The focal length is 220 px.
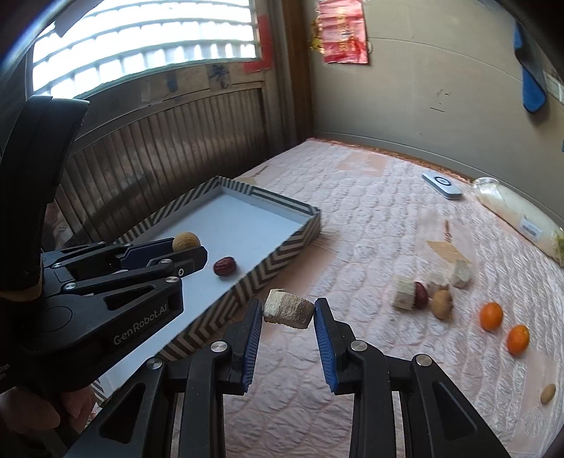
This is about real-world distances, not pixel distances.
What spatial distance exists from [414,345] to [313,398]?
104mm

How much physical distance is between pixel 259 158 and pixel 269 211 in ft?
1.352

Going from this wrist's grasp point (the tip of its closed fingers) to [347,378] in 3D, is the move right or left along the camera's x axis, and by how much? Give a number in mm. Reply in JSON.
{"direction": "right", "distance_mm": 21}

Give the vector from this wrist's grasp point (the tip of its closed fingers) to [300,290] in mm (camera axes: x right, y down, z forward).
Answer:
(16, 5, 93)

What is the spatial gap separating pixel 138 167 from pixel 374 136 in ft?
2.410

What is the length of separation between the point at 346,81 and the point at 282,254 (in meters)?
0.723

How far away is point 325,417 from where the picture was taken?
0.129m

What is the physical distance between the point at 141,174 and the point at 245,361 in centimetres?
45.3

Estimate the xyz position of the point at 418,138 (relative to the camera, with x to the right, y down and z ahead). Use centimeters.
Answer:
(45.9, -38.0, 56.0)

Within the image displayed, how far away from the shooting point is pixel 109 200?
1.044 feet

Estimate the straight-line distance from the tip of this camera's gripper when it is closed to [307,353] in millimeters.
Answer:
71

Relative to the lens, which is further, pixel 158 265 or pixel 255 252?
pixel 255 252

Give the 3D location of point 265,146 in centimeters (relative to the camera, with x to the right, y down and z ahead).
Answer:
(-6.0, -34.5, 66.1)

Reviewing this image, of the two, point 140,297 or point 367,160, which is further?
point 367,160

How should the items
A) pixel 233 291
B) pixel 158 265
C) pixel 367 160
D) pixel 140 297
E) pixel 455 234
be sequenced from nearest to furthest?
pixel 140 297
pixel 158 265
pixel 233 291
pixel 455 234
pixel 367 160

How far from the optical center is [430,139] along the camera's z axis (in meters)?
0.534

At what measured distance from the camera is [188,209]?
1.153 feet

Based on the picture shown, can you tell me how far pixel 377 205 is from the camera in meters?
0.327

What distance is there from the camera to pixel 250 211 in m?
0.335

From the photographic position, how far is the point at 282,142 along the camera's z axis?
2.342 ft

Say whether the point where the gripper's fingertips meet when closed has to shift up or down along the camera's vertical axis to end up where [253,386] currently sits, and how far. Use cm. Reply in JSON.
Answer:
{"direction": "down", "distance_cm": 7.7}

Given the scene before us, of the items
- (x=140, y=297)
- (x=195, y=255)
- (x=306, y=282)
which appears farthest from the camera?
(x=306, y=282)

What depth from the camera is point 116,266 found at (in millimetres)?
122

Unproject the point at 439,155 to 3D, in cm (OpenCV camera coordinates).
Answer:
(52.8, -32.1, 54.6)

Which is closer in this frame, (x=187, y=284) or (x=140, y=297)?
(x=140, y=297)

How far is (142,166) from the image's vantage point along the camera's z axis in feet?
1.178

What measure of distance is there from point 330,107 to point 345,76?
14.1 centimetres
